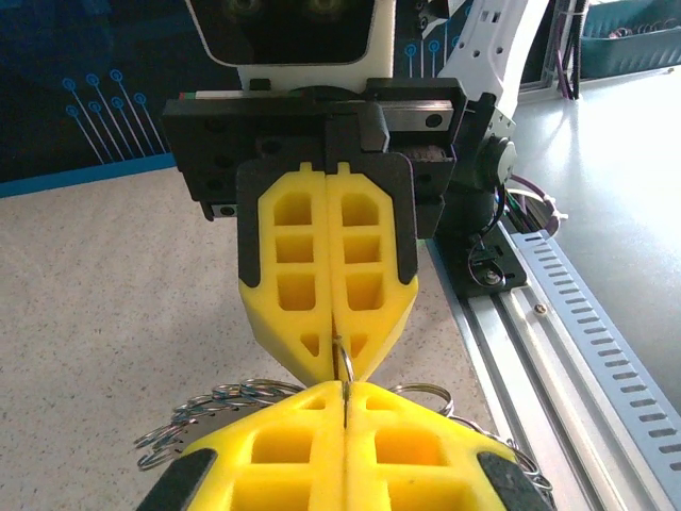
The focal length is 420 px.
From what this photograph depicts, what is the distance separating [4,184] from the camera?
0.705 m

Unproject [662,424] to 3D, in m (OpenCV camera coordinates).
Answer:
(0.230, 0.121, 0.293)

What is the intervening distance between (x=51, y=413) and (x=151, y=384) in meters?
0.090

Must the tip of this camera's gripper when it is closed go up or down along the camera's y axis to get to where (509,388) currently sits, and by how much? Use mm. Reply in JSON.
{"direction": "down", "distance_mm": 71}

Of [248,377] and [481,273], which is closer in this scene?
[248,377]

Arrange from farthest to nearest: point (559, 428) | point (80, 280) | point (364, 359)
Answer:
point (80, 280), point (559, 428), point (364, 359)

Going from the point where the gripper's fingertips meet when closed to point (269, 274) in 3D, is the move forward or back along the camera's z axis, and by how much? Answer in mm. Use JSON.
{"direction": "forward", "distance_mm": 20}

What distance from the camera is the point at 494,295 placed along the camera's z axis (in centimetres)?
39.4

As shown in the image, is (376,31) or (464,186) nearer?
(376,31)

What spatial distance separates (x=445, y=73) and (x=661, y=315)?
0.924ft

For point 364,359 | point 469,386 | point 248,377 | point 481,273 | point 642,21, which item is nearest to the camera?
point 364,359

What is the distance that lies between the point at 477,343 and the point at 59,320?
0.435 meters

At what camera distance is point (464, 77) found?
0.351 meters

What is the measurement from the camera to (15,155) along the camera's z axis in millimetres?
685

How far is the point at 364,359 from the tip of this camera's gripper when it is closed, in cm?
1.9

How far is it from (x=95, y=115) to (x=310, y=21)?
68.4cm

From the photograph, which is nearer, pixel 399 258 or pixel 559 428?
pixel 399 258

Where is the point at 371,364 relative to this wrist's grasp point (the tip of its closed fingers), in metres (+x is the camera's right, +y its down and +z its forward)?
(0.007, -0.005, 0.019)

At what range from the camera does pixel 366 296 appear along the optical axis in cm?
12.0

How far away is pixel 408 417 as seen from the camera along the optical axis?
7.4cm

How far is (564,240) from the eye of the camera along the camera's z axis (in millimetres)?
432

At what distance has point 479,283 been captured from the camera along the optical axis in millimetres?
389

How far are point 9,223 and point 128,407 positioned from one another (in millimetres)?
426

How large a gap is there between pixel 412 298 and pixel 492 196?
12.90 inches

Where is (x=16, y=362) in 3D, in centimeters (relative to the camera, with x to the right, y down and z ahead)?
(-32.7, 10.9, 41.4)

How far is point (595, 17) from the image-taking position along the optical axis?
0.701m

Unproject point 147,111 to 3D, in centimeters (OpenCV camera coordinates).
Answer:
(-30.9, -23.0, 65.7)
